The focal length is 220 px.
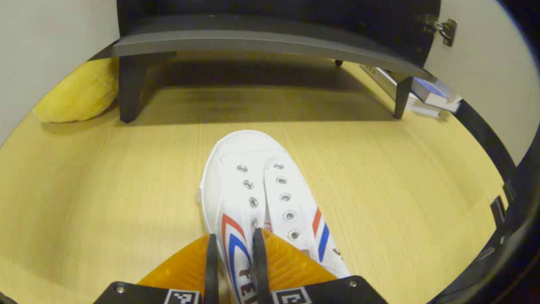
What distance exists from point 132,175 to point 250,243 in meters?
0.15

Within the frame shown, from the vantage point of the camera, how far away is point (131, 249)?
13.9 cm

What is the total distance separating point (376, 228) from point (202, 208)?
185mm

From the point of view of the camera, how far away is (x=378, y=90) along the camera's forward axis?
458mm

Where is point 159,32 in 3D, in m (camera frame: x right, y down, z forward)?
(-0.118, -0.152, 0.177)

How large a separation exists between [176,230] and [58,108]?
25.1cm

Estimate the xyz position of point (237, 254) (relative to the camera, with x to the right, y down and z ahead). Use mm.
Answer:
(-19, 78, 125)

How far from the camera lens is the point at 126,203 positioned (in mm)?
169

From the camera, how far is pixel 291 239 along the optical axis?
0.475 ft

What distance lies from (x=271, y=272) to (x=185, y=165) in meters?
0.16

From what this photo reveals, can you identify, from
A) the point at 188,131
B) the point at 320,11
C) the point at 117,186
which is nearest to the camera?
the point at 117,186

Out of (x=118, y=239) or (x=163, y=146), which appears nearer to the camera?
(x=118, y=239)

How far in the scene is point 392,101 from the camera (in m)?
0.43

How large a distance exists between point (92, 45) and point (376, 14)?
55.1cm

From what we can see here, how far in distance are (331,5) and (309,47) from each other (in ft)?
1.09

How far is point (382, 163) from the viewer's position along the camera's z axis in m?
0.27

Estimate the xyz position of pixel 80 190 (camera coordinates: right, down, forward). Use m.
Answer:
(-0.203, 0.055, 0.158)

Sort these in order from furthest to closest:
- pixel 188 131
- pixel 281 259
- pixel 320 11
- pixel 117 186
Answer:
pixel 320 11 → pixel 188 131 → pixel 117 186 → pixel 281 259

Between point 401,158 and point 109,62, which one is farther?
point 401,158

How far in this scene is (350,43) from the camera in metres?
0.26

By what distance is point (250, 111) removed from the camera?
0.984 ft

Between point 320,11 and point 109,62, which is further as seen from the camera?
point 320,11

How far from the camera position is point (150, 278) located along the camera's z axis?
7.5cm
